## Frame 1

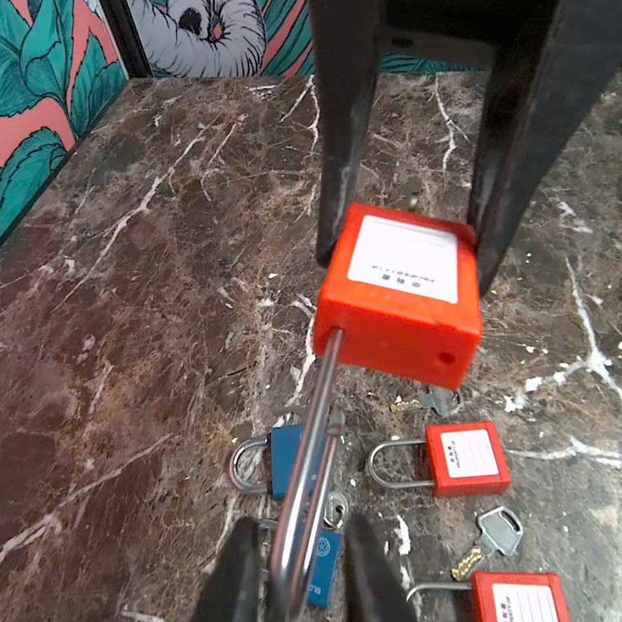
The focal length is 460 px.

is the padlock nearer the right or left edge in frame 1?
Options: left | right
right
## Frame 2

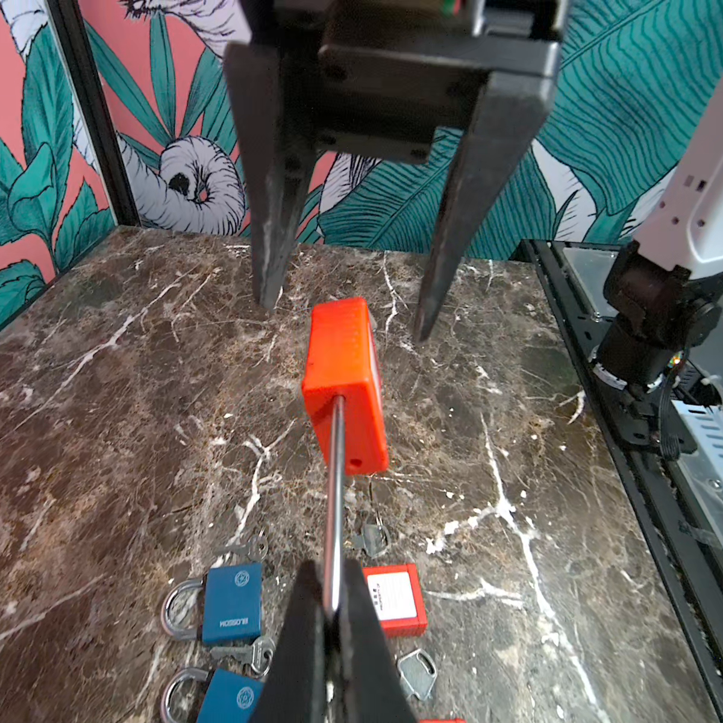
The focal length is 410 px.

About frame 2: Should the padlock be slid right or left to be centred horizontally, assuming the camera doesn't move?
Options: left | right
right
